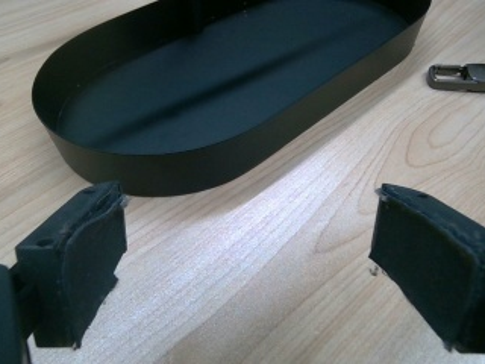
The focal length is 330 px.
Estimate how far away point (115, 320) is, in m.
0.130
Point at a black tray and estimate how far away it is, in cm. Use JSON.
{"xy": [146, 161], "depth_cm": 14.8}
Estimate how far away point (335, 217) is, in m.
0.155
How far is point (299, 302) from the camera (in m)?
0.131
